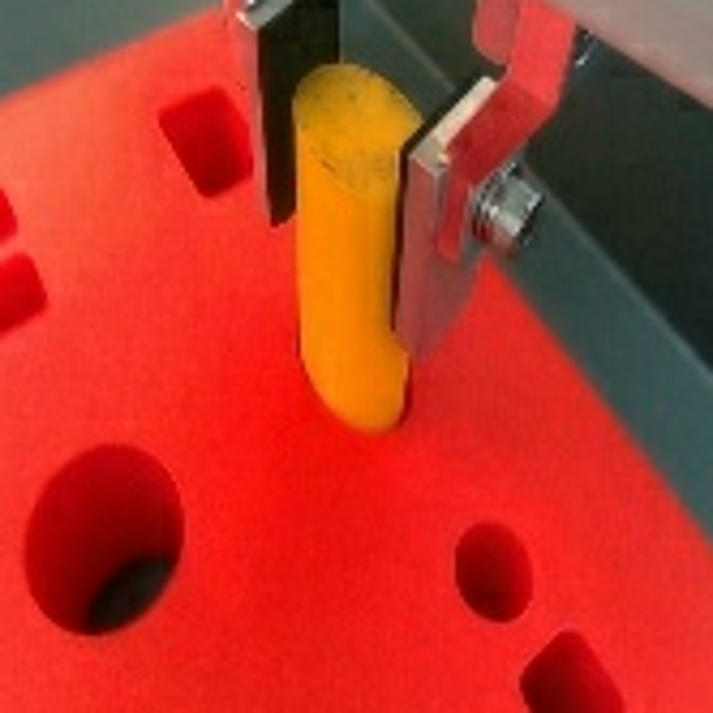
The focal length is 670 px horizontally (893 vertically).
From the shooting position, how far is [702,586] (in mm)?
154

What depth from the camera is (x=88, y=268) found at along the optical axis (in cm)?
18.0

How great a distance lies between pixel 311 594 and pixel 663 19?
0.358ft

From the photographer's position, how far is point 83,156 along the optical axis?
198 mm

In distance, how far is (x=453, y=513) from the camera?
157mm

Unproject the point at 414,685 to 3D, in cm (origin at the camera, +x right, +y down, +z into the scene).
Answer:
(1.2, 5.1, 13.9)

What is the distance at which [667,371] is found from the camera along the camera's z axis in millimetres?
242

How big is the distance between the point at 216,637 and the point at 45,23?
24.9cm

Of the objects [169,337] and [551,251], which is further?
[551,251]

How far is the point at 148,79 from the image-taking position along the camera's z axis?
0.710ft

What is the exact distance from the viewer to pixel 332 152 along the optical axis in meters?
0.125

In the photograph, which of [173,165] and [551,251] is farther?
[551,251]

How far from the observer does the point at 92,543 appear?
0.172m

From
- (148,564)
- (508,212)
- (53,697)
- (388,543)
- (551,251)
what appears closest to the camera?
(508,212)

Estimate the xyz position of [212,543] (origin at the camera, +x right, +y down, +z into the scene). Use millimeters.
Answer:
(-32, 32, 148)

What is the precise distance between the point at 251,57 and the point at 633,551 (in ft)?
0.385

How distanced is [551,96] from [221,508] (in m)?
0.096

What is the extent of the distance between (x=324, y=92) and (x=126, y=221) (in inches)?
3.24

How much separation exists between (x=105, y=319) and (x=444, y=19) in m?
0.181

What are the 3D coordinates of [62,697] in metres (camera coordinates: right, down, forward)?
(-0.060, 0.052, 0.130)

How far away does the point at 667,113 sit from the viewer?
0.236m

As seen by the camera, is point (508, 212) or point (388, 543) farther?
point (388, 543)

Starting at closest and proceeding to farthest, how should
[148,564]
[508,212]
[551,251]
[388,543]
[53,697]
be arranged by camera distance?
[508,212]
[53,697]
[388,543]
[148,564]
[551,251]
